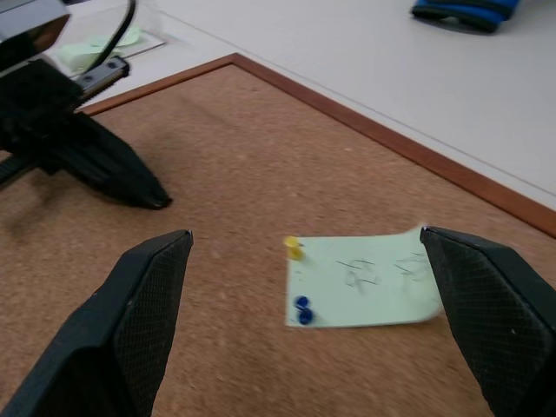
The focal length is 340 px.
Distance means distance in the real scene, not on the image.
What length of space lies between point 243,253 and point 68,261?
0.316 feet

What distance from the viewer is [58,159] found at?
20.1 cm

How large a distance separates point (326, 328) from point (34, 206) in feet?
0.650

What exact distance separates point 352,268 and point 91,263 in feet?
0.450

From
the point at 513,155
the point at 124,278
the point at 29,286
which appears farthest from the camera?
the point at 513,155

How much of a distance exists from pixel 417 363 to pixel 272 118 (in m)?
0.200

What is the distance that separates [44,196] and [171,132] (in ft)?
0.325

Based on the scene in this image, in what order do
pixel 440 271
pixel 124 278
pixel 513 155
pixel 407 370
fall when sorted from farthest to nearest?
1. pixel 513 155
2. pixel 407 370
3. pixel 440 271
4. pixel 124 278

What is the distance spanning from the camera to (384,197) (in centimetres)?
20.2

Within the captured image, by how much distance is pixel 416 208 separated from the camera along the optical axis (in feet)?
0.634

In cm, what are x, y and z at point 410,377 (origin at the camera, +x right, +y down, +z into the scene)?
(5.4, 6.6, 13.1)

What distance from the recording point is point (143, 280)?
0.230ft

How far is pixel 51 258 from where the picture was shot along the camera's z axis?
7.39 inches

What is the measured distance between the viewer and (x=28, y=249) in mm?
193

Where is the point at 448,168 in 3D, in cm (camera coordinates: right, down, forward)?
(11.1, -2.5, 21.3)

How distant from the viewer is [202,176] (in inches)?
8.95

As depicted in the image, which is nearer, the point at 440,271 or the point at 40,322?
the point at 440,271

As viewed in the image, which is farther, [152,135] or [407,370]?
[152,135]

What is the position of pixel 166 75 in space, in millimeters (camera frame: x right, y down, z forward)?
(-117, -148, 379)

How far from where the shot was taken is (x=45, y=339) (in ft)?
0.504

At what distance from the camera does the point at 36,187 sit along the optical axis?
0.765 feet

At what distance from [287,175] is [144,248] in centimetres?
15.0

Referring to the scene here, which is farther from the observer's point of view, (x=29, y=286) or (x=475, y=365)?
(x=29, y=286)
